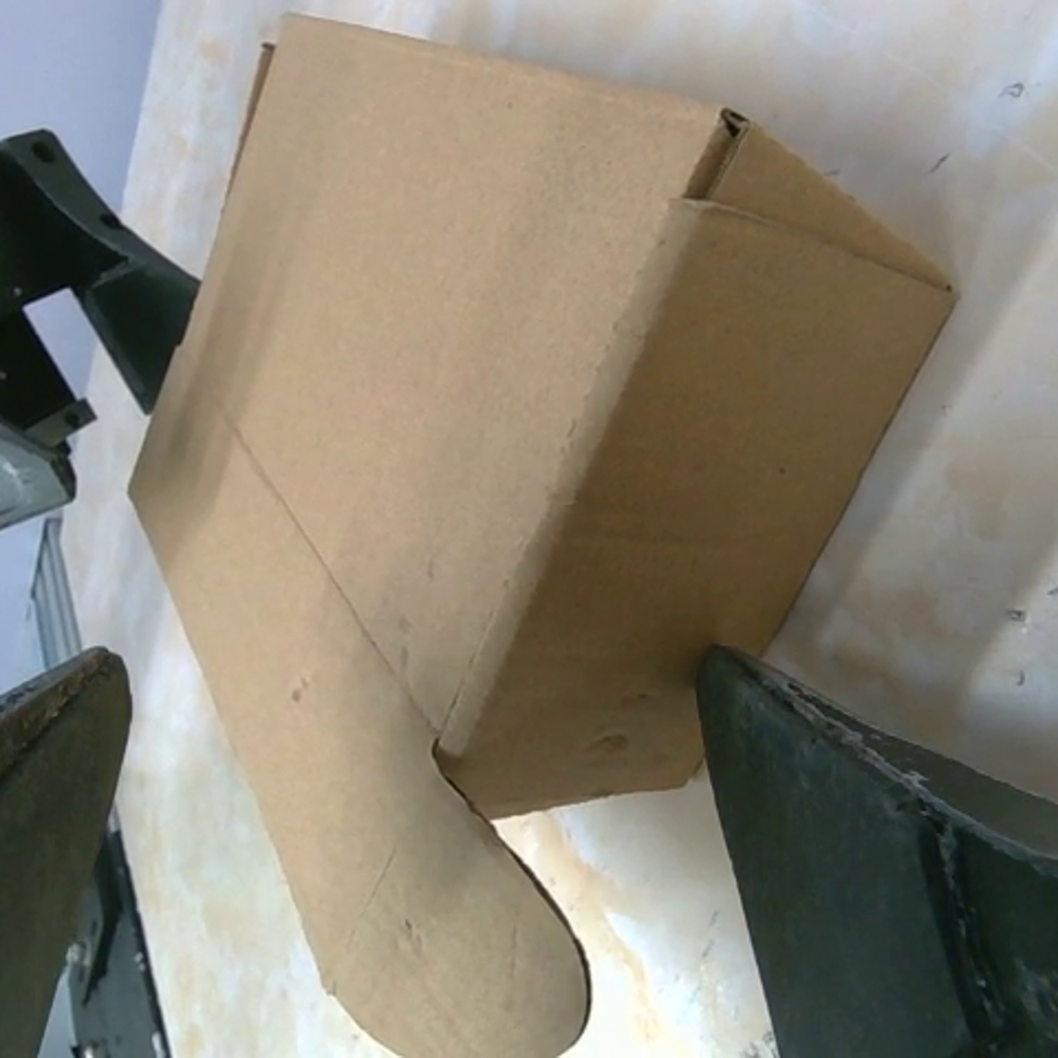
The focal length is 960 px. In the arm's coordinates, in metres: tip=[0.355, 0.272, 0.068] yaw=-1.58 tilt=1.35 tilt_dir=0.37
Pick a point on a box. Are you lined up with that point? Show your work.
Box: at (565, 329)
Going straight down, the gripper lands at: (414, 666)
Gap right in the image ~ 0.043 m
Gap up in the image ~ 0.038 m
Image right, in the arm's axes = (cos(yaw), sin(yaw)) = (cos(-1.58), sin(-1.58)) = (-0.009, -1.000)
Image up, in the arm's axes = (-sin(yaw), cos(yaw)) = (1.000, -0.009)
Move = gap right * image right + gap up * image up = 0.043 * (-0.009, -1.000) + 0.038 * (1.000, -0.009) = (0.038, -0.043) m
Goal = tip + move = (0.355, 0.272) + (0.038, -0.043) = (0.393, 0.229) m
Length of the move = sqrt(0.038**2 + (-0.043)**2) = 0.057 m
Lined up (within 0.02 m)? 0.057 >= 0.02, so no
